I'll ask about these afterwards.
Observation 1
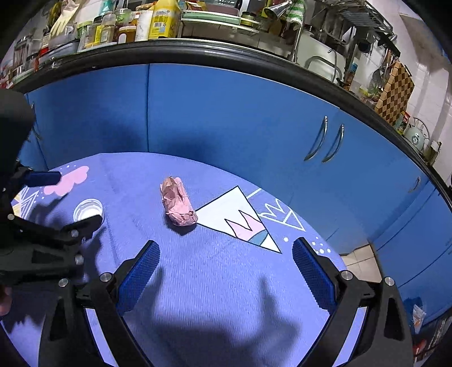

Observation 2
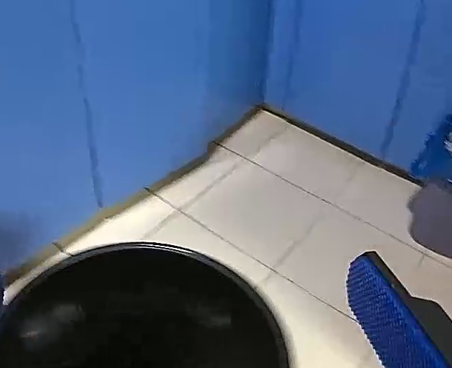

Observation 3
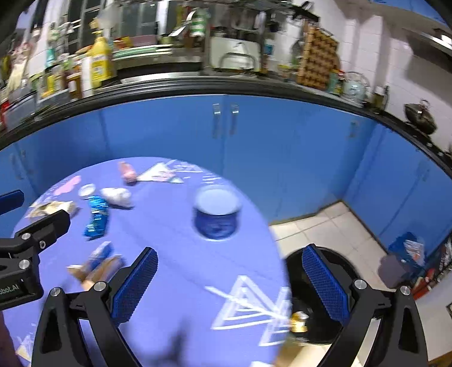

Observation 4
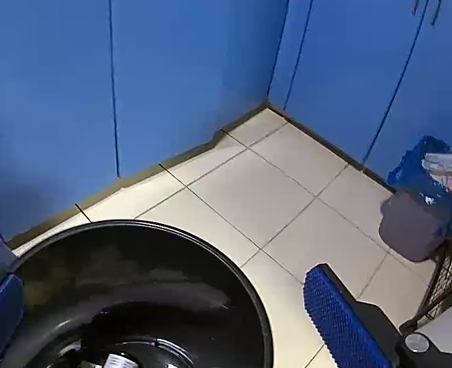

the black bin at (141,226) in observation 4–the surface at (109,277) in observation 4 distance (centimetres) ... 8.1
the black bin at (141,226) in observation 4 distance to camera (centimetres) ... 29.6
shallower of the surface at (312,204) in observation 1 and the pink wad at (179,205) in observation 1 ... pink wad at (179,205) in observation 1
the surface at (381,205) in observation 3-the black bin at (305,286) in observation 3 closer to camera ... black bin at (305,286) in observation 3
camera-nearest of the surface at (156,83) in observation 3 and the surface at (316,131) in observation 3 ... surface at (156,83) in observation 3
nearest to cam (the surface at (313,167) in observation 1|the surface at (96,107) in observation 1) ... surface at (96,107) in observation 1
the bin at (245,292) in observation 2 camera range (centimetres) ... 32.0
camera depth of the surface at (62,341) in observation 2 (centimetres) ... 36.7
